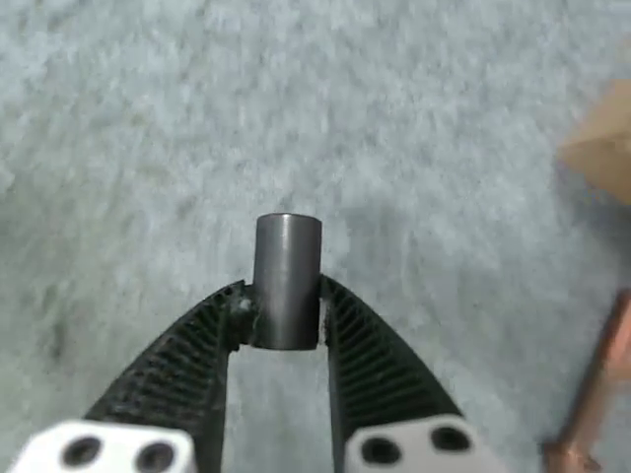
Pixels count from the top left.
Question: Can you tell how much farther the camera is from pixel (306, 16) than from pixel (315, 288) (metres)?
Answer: 0.04

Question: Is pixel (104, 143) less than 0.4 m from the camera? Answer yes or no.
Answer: Yes.

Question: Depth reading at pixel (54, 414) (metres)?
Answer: 0.18

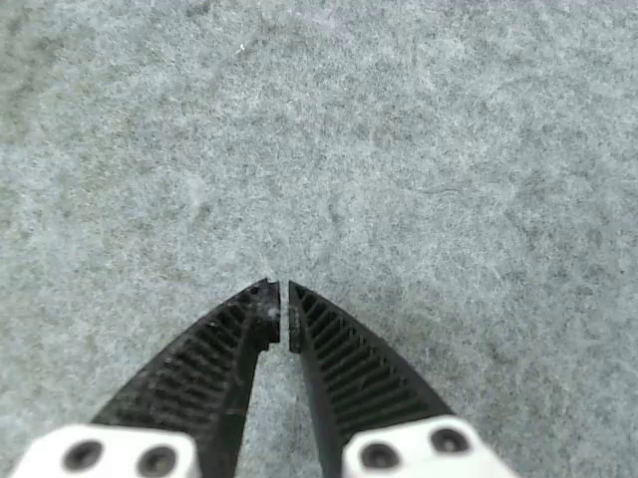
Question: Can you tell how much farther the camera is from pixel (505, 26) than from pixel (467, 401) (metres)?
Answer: 0.03

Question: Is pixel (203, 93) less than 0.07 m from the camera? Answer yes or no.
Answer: No.

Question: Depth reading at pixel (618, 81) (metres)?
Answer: 0.18

